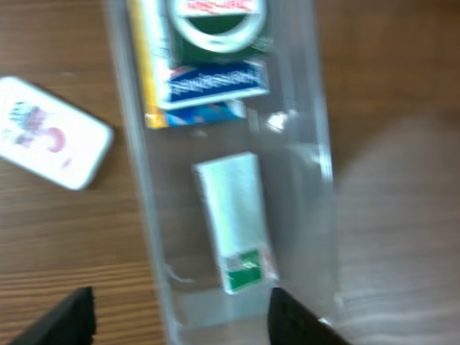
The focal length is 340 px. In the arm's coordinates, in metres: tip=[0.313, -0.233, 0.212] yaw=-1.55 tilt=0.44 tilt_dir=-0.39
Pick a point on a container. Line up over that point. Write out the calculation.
Container: pixel (214, 319)
Where the gripper would land: (138, 207)
Offset right in the picture ≈ 0.075 m
Offset up in the picture ≈ -0.113 m
Picture right, in the arm's axes = (cos(yaw), sin(yaw)) = (cos(-1.55), sin(-1.55)) = (0.021, -1.000)
Picture up, in the arm's axes = (-sin(yaw), cos(yaw)) = (1.000, 0.021)
Move = offset right × picture right + offset up × picture up = 0.075 × (0.021, -1.000) + (-0.113) × (1.000, 0.021) = (-0.111, -0.077) m
New position = tip + move = (0.313, -0.233) + (-0.111, -0.077) = (0.202, -0.310) m
Distance to move = √((-0.111)² + (-0.077)²) = 0.135 m
Lined up to begin with (within 0.02 m)? 0.135 ≥ 0.02, so no
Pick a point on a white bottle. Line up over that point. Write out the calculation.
White bottle: pixel (30, 127)
Where the gripper would land: (138, 207)
Offset right in the picture ≈ -0.091 m
Offset up in the picture ≈ 0.070 m
Picture right, in the arm's axes = (cos(yaw), sin(yaw)) = (cos(-1.55), sin(-1.55)) = (0.021, -1.000)
Picture up, in the arm's axes = (-sin(yaw), cos(yaw)) = (1.000, 0.021)
Move = offset right × picture right + offset up × picture up = -0.091 × (0.021, -1.000) + 0.070 × (1.000, 0.021) = (0.068, 0.092) m
New position = tip + move = (0.313, -0.233) + (0.068, 0.092) = (0.381, -0.141) m
Distance to move = √(0.068² + 0.092²) = 0.114 m
Lined up to begin with (within 0.02 m)? 0.114 ≥ 0.02, so no
